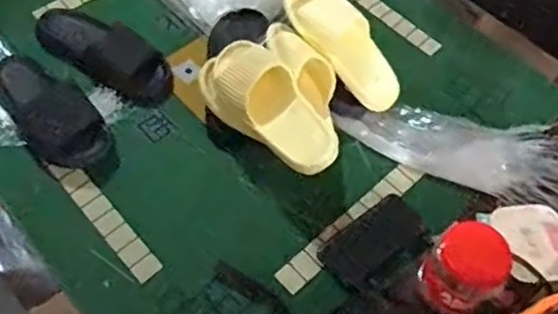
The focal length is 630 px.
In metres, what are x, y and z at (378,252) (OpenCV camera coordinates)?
(0.140, 0.135, 0.929)

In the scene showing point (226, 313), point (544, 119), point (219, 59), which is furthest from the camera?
point (544, 119)

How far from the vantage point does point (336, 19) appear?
1018 mm

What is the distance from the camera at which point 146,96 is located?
3.394 ft

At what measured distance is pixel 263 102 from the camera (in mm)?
900

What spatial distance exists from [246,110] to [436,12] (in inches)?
20.40

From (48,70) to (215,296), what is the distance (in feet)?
1.527

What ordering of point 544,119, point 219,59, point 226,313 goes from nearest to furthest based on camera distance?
point 226,313 < point 219,59 < point 544,119

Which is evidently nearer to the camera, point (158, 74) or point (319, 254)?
point (319, 254)

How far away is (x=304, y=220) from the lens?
0.954m

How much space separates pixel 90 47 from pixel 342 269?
0.559 m

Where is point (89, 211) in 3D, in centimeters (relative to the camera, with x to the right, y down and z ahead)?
(-28.0, 7.9, 91.9)

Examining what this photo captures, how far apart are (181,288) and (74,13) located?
537 millimetres

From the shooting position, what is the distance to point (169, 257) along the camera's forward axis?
0.910 metres

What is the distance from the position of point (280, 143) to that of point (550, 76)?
1.804ft

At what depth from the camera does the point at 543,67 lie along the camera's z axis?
1.152 m

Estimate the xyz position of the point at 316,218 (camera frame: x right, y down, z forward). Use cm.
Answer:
(5.4, 9.0, 95.8)

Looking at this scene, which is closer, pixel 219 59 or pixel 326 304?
pixel 326 304

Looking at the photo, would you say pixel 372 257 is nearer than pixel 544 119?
Yes

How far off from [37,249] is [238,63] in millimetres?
391

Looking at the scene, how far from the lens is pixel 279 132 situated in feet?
2.960

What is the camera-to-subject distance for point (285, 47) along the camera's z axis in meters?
0.965

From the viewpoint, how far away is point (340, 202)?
3.203 feet
